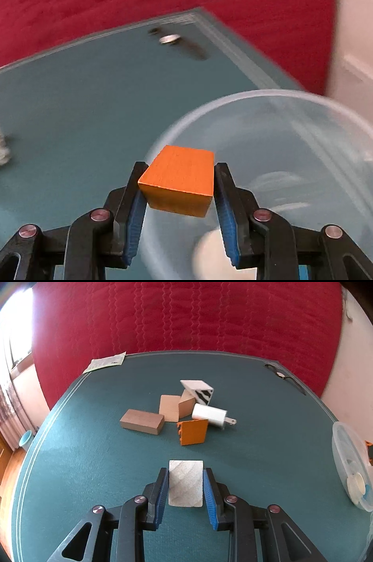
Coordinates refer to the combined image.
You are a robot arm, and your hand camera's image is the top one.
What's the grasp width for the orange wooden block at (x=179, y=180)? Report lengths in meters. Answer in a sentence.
Side to side, the width of the orange wooden block at (x=179, y=180) is about 0.032 meters.
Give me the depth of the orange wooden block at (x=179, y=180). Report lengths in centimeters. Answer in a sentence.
The orange wooden block at (x=179, y=180) is at a depth of 10.3 centimeters.
